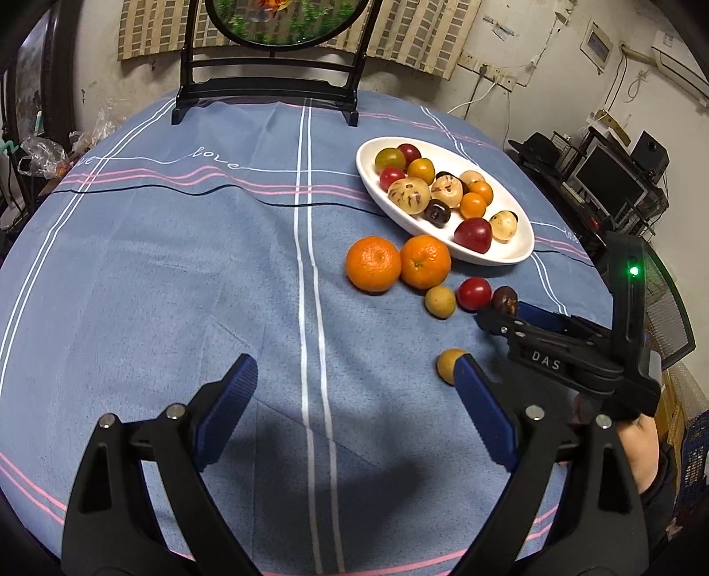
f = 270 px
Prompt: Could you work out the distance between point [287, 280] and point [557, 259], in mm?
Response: 387 mm

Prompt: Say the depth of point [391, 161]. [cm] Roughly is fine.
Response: 31 cm

